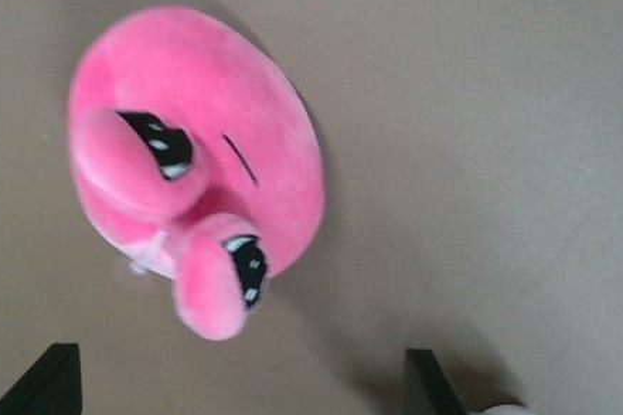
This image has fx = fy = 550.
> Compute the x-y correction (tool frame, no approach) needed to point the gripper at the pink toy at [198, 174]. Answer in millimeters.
27 millimetres left, 53 millimetres up
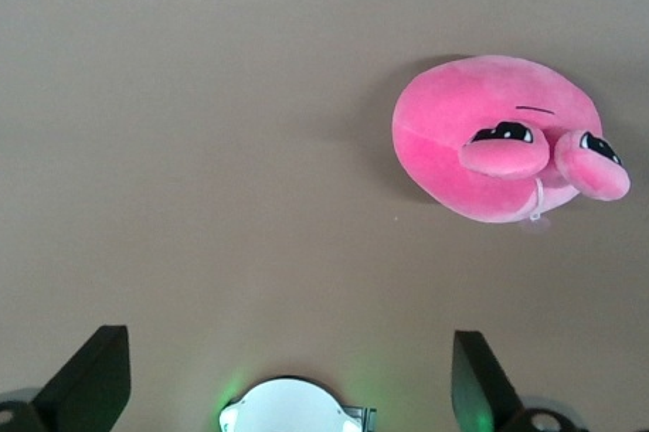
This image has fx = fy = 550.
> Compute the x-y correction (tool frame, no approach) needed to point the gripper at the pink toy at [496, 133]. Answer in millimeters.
140 millimetres right, 58 millimetres up
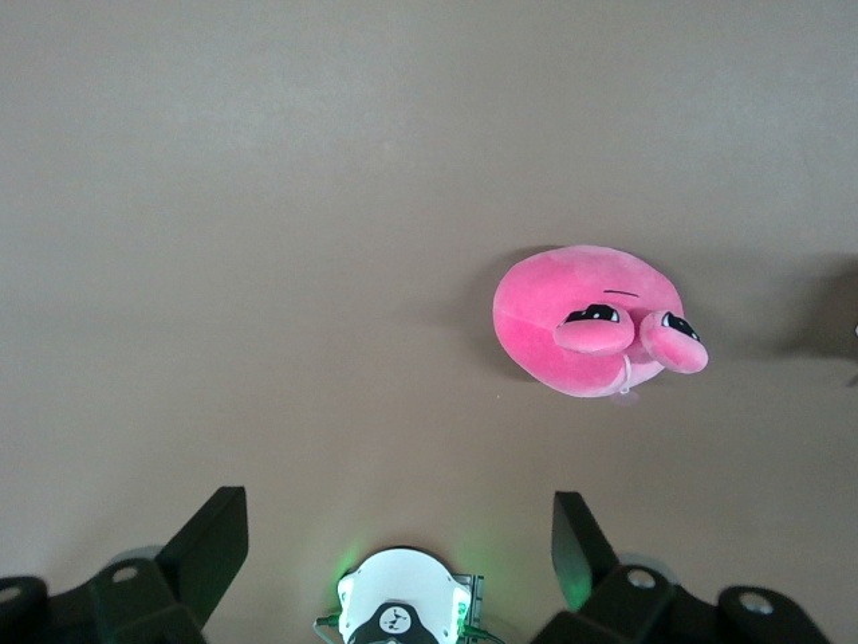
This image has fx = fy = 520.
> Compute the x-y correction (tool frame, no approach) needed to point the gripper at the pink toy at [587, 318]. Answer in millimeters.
139 millimetres right, 46 millimetres up
